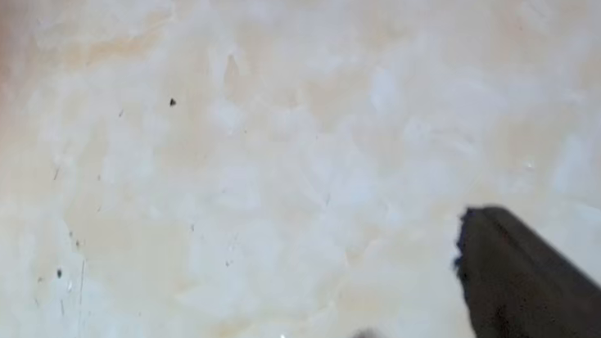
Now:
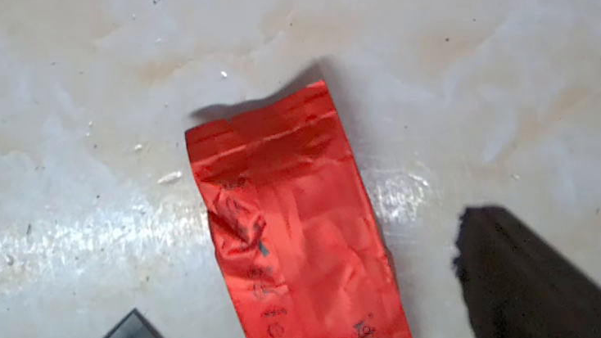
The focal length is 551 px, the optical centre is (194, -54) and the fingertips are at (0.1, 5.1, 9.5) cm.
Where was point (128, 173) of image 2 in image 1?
out of view
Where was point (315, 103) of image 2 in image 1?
out of view
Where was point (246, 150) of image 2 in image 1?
out of view
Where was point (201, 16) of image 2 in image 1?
[265, 281]
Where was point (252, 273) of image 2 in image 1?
out of view
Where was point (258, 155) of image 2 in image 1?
out of view
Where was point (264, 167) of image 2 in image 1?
out of view
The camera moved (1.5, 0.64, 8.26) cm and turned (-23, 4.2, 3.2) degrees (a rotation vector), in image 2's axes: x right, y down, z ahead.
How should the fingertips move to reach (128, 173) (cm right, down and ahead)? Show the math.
Same point in image 1: out of view, so can't triangulate
Depth by eye ≈ 21.1 cm
Right of the camera ≈ -2.6 cm
Down from the camera ≈ 8.1 cm
From the fingertips = (right, down, depth) - fingertips = (-2.6, 8.1, 21.1) - (0.1, 5.1, 9.5) = (-2.7, 3.0, 11.6) cm
Between the fingers? no
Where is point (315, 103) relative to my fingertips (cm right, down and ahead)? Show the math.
Same point in image 1: out of view, so can't triangulate
Depth by eye ≈ 19.3 cm
Right of the camera ≈ 4.2 cm
Down from the camera ≈ 5.1 cm
From the fingertips = (right, down, depth) - fingertips = (4.2, 5.1, 19.3) - (0.1, 5.1, 9.5) = (4.1, 0.0, 9.8) cm
Between the fingers? no
